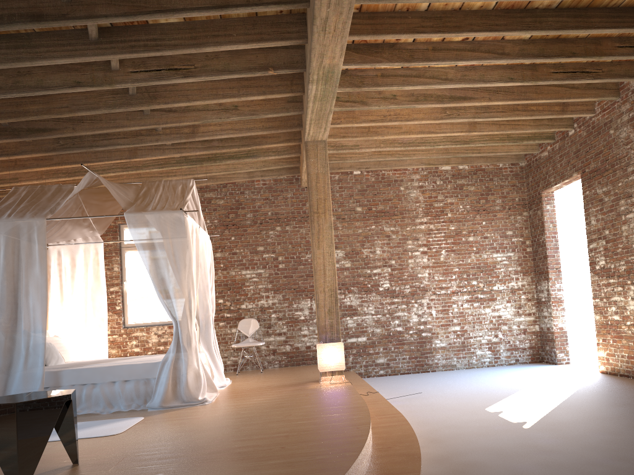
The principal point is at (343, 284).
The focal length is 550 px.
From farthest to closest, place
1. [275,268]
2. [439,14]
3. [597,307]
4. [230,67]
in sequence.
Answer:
[275,268], [597,307], [230,67], [439,14]

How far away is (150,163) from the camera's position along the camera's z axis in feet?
27.1

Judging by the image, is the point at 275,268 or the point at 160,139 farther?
the point at 275,268

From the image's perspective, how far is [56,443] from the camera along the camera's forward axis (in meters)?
4.29

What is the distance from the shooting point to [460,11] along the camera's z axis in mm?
5144

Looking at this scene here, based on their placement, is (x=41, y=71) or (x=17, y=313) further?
(x=17, y=313)

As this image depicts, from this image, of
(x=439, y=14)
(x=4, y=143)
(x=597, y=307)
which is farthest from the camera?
(x=597, y=307)

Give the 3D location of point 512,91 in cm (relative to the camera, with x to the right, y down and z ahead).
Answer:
(216, -249, 701)

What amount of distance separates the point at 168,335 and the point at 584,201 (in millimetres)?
7001

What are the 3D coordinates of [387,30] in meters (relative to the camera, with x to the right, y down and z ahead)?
(0.40, -2.36, 5.07)

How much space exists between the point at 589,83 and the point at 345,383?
4998 mm

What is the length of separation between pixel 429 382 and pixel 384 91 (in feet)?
14.2

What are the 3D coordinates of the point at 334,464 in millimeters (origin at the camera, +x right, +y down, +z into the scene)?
(-50, 1017, 3080)

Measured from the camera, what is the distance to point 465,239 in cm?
992

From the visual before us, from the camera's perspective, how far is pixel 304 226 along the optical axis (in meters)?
9.65

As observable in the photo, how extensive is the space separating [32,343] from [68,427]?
102 inches

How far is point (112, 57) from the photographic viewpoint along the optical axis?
4.85m

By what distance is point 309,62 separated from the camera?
495cm

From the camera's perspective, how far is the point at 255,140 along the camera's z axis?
7.83 metres

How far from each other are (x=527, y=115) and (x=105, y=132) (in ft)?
18.2

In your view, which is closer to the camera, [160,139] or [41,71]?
[41,71]

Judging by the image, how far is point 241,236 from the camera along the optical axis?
376 inches

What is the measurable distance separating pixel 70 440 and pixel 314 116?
166 inches
